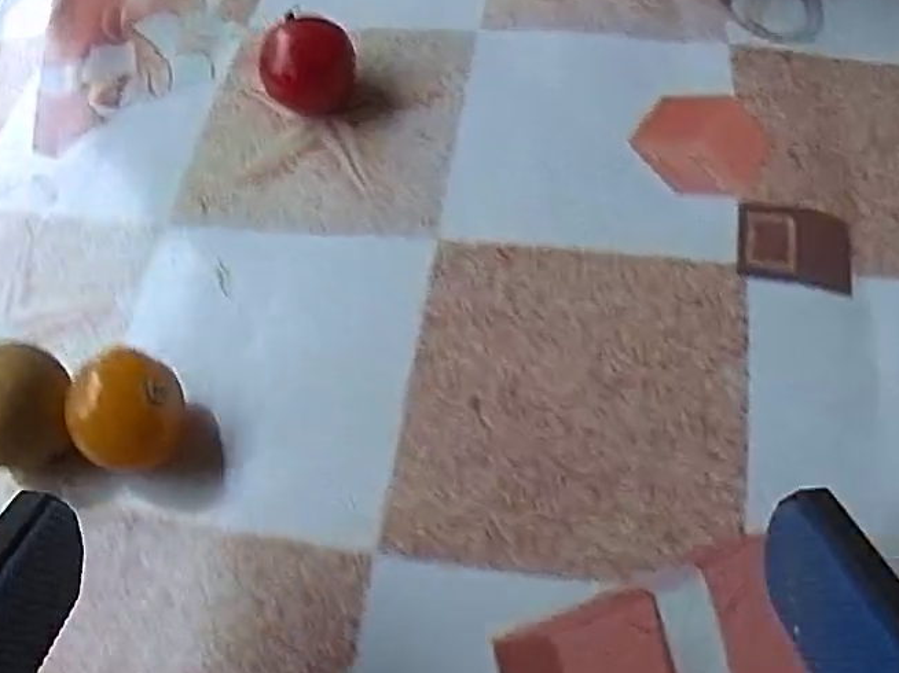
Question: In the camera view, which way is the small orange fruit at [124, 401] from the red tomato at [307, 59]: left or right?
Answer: left

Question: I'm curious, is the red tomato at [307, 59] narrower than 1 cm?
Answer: no

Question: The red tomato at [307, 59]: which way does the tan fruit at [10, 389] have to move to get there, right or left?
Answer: right

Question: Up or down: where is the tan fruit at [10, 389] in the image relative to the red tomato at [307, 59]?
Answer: down

